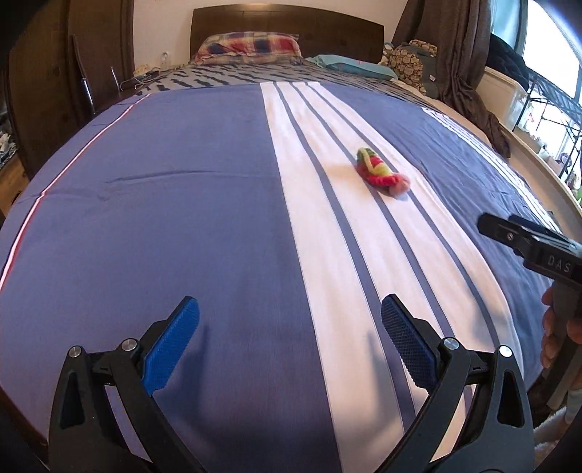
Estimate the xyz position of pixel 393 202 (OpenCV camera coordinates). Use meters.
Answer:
(0.111, -0.035, 0.227)

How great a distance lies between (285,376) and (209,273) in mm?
87

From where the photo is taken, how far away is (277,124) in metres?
0.345

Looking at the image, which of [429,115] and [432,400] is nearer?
[432,400]

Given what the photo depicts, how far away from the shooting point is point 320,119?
1.237 feet

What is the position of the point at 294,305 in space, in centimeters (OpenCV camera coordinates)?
(0.2, 4.6, 14.2)

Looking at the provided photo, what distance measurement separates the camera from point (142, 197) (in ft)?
0.651

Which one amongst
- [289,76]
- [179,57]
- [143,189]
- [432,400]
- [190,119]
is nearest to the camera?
[432,400]

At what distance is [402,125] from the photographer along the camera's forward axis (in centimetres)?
43.1

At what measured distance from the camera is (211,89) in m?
0.525

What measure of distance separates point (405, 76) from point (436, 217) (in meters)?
1.624

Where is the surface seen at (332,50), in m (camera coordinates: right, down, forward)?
(0.307, -1.399, 1.249)

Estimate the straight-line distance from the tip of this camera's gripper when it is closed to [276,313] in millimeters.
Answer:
19

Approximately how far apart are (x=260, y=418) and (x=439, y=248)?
20.8 centimetres

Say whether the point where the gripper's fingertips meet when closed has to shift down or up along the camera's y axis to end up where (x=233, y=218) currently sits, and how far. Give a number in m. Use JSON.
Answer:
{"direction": "up", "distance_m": 0.049}

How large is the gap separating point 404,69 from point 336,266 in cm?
176.3

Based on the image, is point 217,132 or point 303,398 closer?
point 303,398

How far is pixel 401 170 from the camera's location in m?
0.276

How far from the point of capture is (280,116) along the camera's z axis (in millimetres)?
374

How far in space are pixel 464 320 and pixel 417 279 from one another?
2.28 inches

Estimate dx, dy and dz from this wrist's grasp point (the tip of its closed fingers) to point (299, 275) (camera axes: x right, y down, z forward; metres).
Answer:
(0.005, -0.006, 0.028)

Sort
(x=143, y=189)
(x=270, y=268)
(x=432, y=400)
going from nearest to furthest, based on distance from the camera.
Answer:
(x=432, y=400) → (x=270, y=268) → (x=143, y=189)

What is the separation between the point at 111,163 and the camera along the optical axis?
24.0cm

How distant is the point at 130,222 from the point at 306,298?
0.176 meters

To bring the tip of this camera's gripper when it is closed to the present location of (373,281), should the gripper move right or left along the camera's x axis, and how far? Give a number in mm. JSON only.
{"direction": "right", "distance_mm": 62}

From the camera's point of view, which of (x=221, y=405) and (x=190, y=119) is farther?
(x=190, y=119)

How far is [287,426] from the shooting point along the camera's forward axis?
3.54 inches
